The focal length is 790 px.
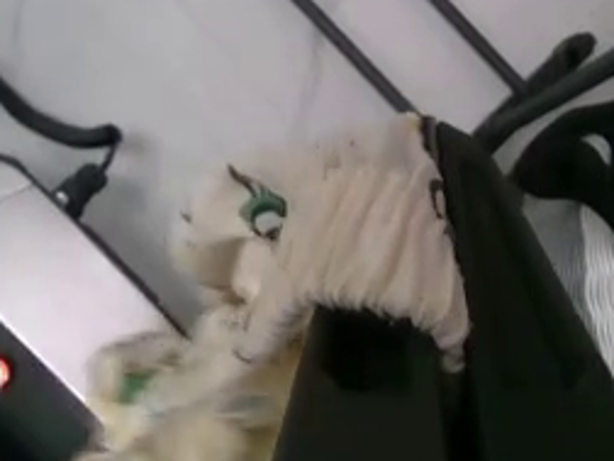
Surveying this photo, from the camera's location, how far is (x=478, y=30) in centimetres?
102.5

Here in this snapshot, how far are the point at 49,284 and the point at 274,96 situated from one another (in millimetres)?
411

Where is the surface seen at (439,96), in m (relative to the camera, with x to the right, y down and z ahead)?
(0.170, -0.172, 0.998)

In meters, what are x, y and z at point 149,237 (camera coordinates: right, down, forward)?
(-0.175, 0.007, 0.901)

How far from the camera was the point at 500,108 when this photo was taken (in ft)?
3.306

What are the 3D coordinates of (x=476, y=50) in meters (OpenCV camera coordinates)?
(0.222, -0.236, 1.014)

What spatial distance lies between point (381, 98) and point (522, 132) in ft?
0.590

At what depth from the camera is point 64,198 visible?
0.671 m

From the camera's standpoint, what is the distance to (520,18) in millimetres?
1044

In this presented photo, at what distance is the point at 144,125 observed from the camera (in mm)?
913

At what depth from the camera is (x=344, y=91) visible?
972 mm

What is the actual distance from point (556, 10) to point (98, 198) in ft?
2.154

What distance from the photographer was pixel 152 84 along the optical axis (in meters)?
0.919

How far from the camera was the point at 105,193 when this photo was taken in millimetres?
894

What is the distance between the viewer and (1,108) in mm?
878
